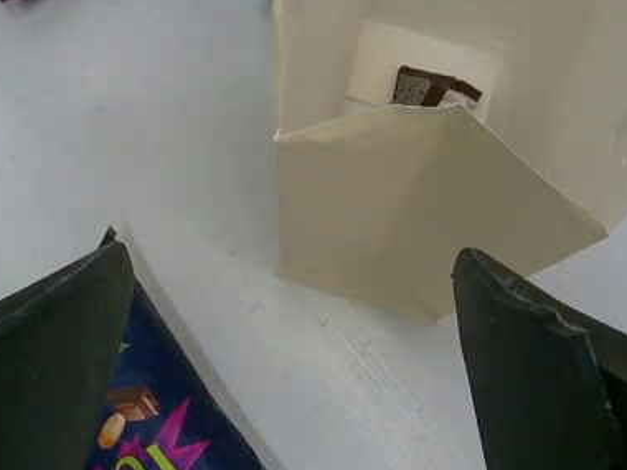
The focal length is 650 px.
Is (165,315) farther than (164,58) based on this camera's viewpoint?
No

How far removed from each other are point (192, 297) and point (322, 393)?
0.346 feet

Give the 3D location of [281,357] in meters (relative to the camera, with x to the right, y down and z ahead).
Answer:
(-0.021, 0.079, 0.425)

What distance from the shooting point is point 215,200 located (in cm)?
44.8

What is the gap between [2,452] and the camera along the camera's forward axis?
9.2 centimetres

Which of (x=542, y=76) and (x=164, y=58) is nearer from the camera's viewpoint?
(x=542, y=76)

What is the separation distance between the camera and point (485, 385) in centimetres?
12.4

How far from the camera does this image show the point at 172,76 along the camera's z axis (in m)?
0.47

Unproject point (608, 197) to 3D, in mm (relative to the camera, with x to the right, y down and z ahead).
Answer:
(94, -12, 204)

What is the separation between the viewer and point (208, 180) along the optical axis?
17.74 inches

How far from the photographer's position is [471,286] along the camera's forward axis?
0.14 metres

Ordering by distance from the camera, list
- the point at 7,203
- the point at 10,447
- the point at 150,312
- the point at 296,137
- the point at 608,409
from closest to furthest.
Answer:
the point at 608,409
the point at 10,447
the point at 296,137
the point at 150,312
the point at 7,203

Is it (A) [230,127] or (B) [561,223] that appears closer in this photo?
(B) [561,223]

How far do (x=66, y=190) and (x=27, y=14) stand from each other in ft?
0.48

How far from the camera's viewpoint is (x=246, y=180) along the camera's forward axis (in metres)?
0.45

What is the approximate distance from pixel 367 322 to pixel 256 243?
0.09 m

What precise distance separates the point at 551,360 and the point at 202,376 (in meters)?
0.35

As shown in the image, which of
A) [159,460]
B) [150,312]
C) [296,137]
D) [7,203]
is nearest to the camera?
[296,137]

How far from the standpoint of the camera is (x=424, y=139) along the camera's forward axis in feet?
0.65

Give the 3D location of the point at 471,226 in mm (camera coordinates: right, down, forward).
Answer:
(57, -3, 234)

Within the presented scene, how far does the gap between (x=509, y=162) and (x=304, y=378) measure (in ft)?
0.88

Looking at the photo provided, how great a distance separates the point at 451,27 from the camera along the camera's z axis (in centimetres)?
46.1

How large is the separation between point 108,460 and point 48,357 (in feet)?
0.94
